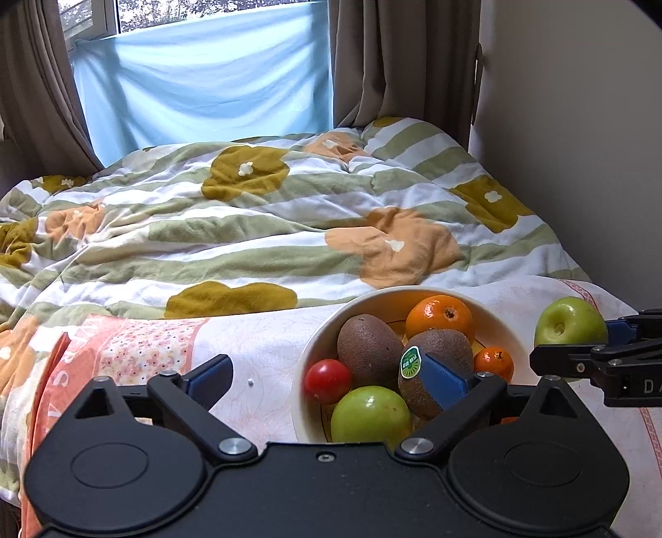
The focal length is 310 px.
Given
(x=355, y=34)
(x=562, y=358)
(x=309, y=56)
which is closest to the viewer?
(x=562, y=358)

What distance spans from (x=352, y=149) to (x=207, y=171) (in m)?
0.49

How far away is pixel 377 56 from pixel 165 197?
0.84 metres

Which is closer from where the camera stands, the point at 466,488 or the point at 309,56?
the point at 466,488

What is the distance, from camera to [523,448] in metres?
0.05

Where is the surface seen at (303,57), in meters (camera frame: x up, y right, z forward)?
(0.984, -0.095, 1.054)

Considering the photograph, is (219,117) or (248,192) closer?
(248,192)

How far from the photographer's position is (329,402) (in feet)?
0.66

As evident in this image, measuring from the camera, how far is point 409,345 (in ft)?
0.66

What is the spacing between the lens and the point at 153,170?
0.90 meters

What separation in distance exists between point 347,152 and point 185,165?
0.54 metres

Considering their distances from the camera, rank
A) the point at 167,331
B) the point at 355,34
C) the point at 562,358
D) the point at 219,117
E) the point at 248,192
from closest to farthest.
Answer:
the point at 562,358 → the point at 167,331 → the point at 248,192 → the point at 355,34 → the point at 219,117

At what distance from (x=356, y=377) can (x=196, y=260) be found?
529 mm

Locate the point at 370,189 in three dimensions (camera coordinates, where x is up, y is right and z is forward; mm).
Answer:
(246, 111, 744)

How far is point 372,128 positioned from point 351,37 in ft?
1.22

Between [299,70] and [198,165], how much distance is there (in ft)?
2.19

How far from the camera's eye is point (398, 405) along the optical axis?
178 mm

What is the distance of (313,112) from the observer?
4.051 feet

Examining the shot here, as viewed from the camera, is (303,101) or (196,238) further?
(303,101)

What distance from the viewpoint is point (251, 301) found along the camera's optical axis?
540mm

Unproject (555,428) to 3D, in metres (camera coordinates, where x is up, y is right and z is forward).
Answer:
(-0.036, 0.059, 0.057)

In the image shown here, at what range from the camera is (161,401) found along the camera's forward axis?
3.07 inches

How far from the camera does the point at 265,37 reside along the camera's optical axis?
0.96m
